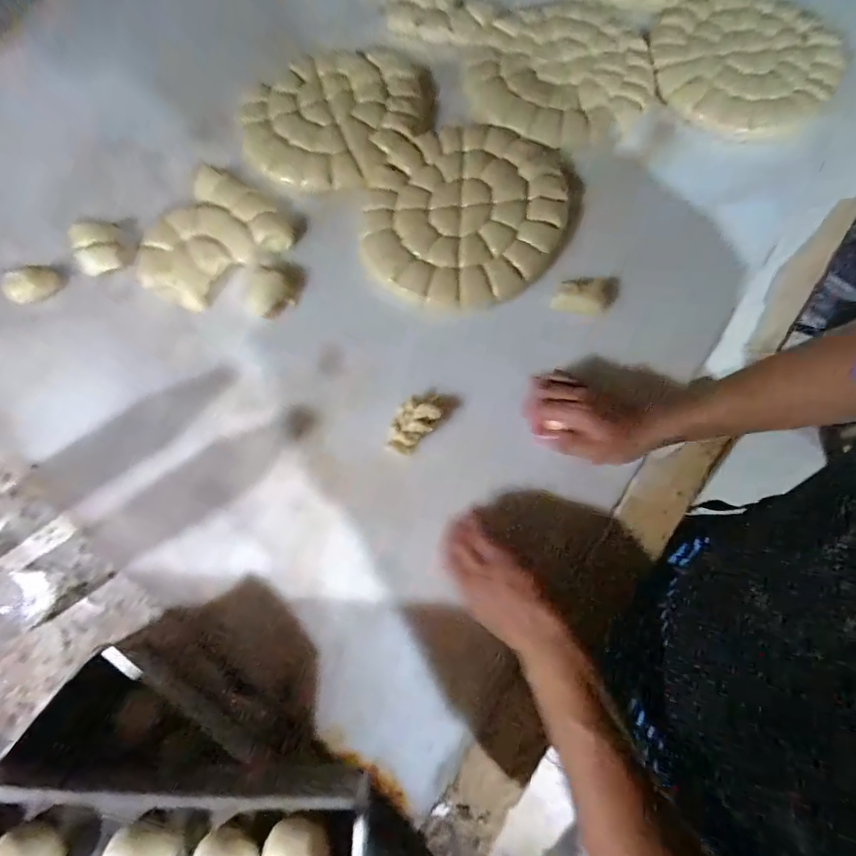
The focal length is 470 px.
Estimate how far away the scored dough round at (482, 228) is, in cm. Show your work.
Edges: (362, 208), (580, 208)
Physical size ≈ 27.8 cm
Apparent size = 580 - 362 = 218 px
Depth = focal length * physical size / apparent size = 470 * 27.8 / 218 = 59.9 cm
